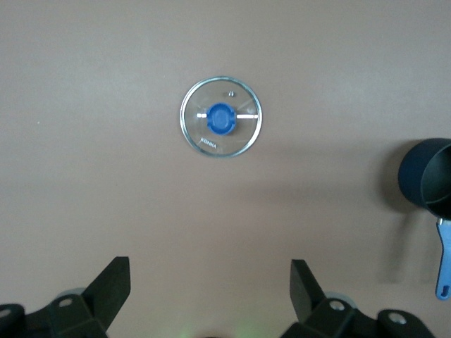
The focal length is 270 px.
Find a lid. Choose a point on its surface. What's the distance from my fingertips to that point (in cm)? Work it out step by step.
Where the fingertips would meet: at (210, 275), depth ≈ 16.4 cm
Lid: at (221, 109), depth ≈ 53.2 cm
Forward = object depth − fingertip depth = 53.2 − 16.4 = 36.8 cm
Right of the fingertips ≈ -0.2 cm
Down from the fingertips ≈ -18.4 cm
Total distance = √(forward² + right² + down²) = √(36.8² + (-0.2)² + (-18.4)²) = 41.1 cm
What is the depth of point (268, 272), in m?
0.663
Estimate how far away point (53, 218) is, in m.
0.627
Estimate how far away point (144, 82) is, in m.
0.570
